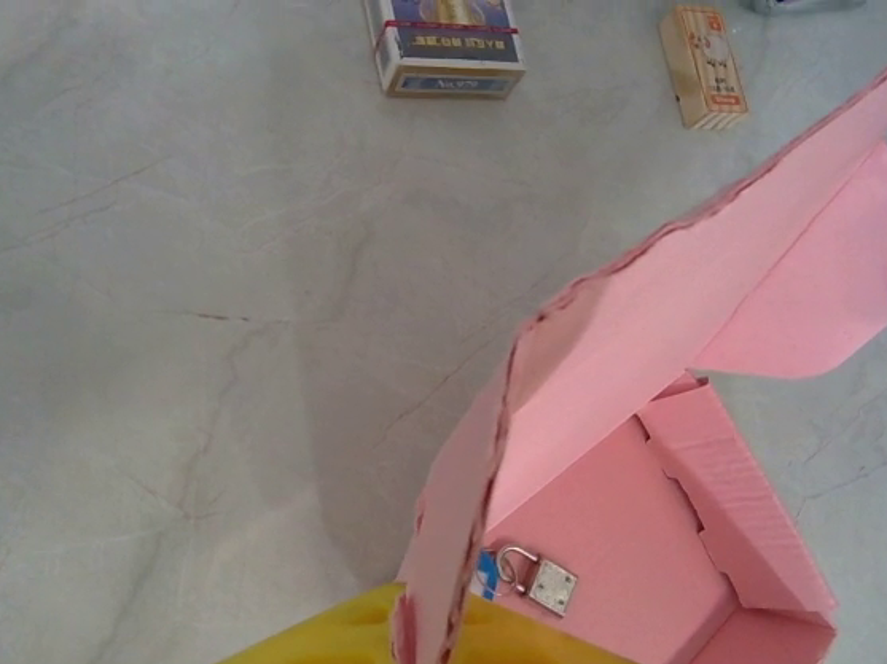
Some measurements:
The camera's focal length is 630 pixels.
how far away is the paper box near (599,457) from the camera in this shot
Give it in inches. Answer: 10.0 in
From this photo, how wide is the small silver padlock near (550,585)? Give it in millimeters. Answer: 15 mm
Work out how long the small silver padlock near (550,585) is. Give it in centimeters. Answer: 3.3 cm
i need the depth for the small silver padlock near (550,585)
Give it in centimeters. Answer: 23.2 cm
